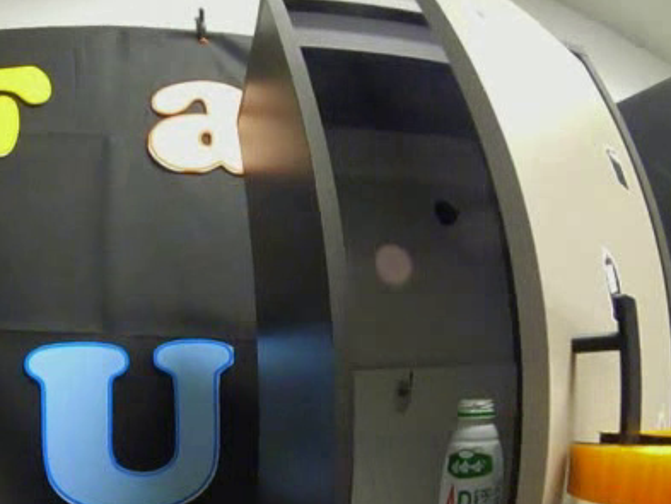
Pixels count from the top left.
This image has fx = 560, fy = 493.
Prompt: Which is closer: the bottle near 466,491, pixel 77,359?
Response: bottle near 466,491

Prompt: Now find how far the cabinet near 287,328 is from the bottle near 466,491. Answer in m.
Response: 0.248

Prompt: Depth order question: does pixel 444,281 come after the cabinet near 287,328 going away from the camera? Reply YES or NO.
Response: YES.

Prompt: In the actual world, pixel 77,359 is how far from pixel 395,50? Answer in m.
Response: 0.621

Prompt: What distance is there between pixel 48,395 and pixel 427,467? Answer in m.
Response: 0.542

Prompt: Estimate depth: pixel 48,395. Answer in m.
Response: 0.664

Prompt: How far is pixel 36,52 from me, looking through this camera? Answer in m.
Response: 0.853

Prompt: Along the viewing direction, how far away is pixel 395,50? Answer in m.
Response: 0.512

